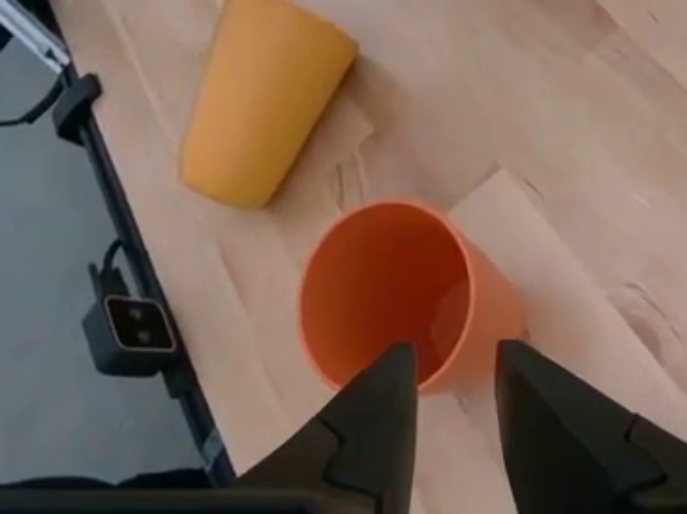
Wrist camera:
[request] A box must be placed so both the yellow-orange cup at (284,55) and the orange-red cup at (404,284) are to its right in the image. Which one should it sit just beside, the yellow-orange cup at (284,55) or the orange-red cup at (404,284)?
[reply] the yellow-orange cup
[request] Dragging a cursor across the photo from the left edge to the right edge, which would it pass first, the orange-red cup at (404,284) or the yellow-orange cup at (284,55)?
[reply] the yellow-orange cup
[request] After mirroring the image left-to-right, which would appear higher, the orange-red cup at (404,284) or the yellow-orange cup at (284,55)?
[reply] the yellow-orange cup
